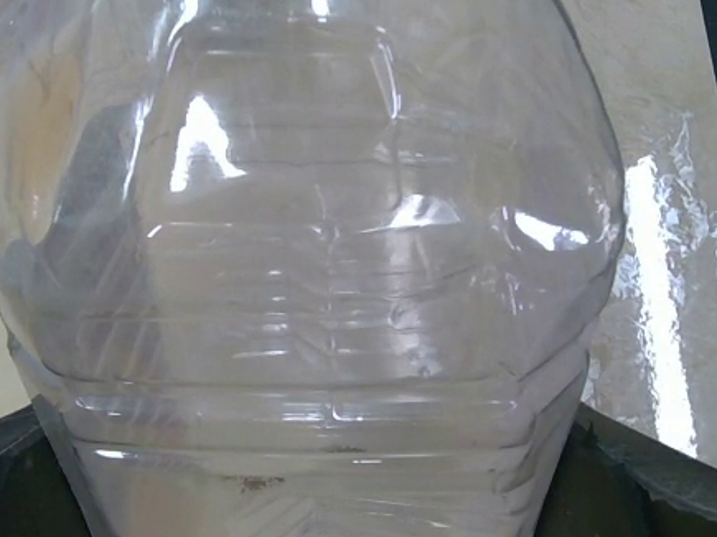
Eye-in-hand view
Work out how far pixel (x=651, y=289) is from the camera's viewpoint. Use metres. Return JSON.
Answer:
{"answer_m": 0.273}
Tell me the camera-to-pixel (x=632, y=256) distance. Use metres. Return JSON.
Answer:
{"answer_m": 0.279}
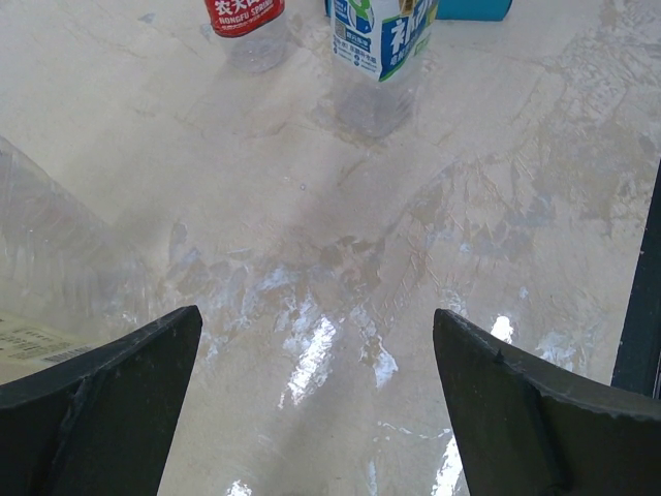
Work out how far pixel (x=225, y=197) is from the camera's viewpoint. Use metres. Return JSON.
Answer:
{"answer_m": 0.335}
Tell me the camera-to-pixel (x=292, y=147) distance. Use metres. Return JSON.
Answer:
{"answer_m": 0.356}
